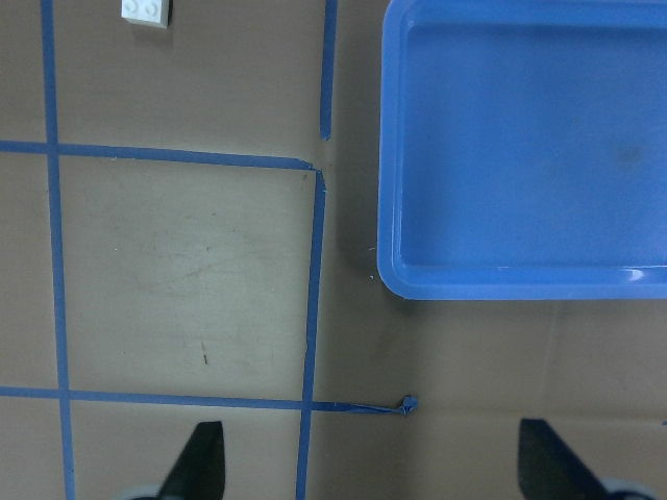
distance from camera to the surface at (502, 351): 48.4 cm.
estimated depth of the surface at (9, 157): 43.4 cm.
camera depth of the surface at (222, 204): 44.7 cm.
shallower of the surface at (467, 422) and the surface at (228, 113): The surface at (228, 113).
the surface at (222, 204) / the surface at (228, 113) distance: 8.2 cm.
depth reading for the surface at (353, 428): 49.7 cm.
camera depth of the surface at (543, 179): 44.8 cm.
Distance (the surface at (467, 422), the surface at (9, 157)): 50.6 cm.
